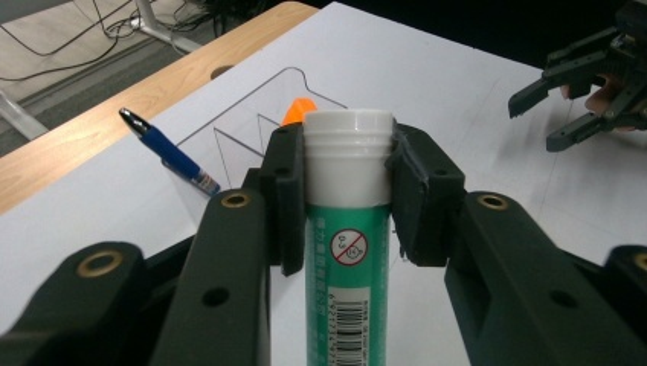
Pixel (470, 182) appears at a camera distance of 32.8 cm.
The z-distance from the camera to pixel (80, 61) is 147.4 cm.
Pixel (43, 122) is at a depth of 122.4 cm.
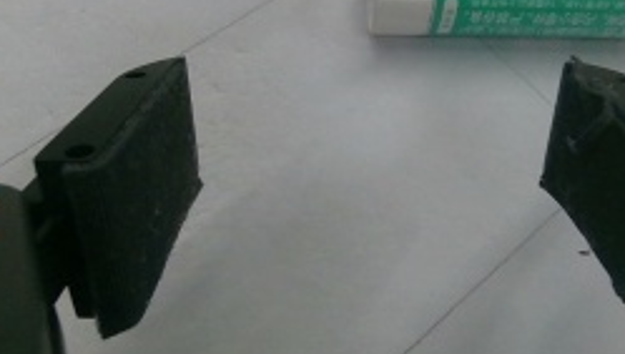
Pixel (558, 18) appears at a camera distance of 13.0 cm.
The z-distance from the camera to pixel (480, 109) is 13.9 cm.
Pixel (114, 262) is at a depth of 7.9 cm.
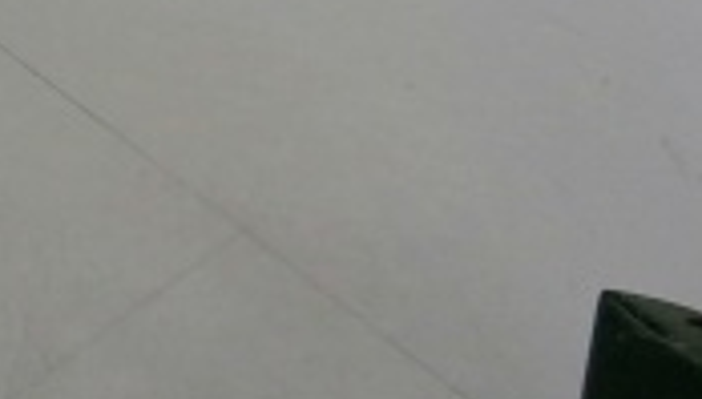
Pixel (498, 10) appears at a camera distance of 24.2 cm.
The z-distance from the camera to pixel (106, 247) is 16.5 cm.
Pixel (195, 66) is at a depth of 20.8 cm.
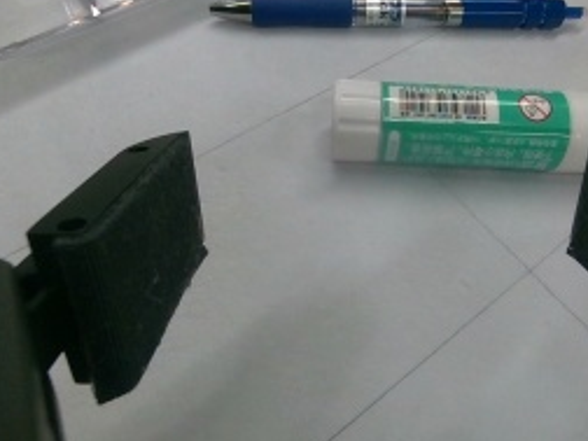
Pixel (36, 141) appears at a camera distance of 17.3 cm.
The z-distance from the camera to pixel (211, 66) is 18.8 cm.
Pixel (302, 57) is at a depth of 19.0 cm.
